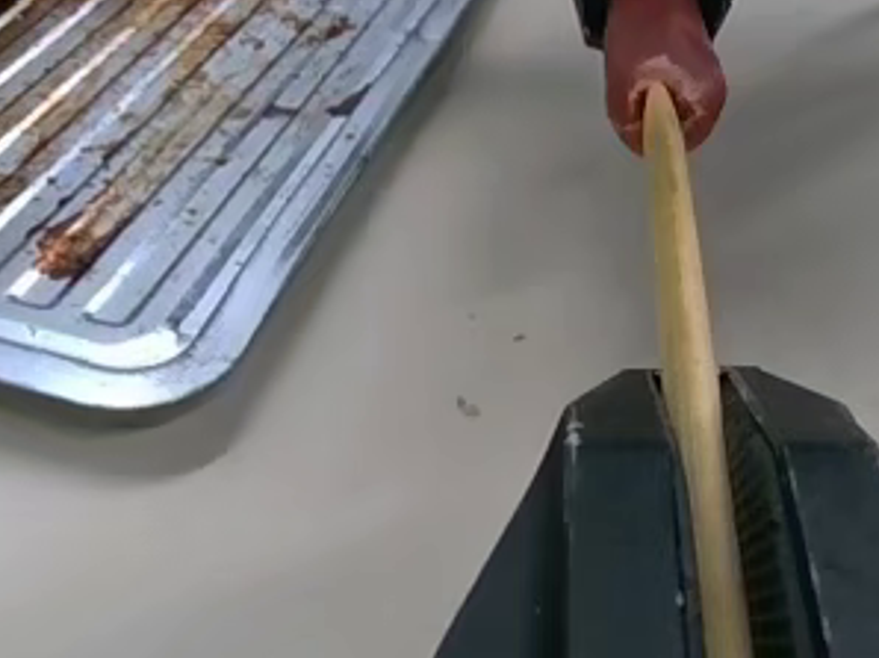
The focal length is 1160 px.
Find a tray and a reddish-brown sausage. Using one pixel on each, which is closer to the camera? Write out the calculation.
Tray: pixel (66, 213), depth ≈ 19.7 cm
Reddish-brown sausage: pixel (656, 39), depth ≈ 17.5 cm
Compare the depths: 17.5 < 19.7
Closer to the camera: reddish-brown sausage
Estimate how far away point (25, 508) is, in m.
0.155
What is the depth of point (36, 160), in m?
0.206
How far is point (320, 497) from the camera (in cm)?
16.4
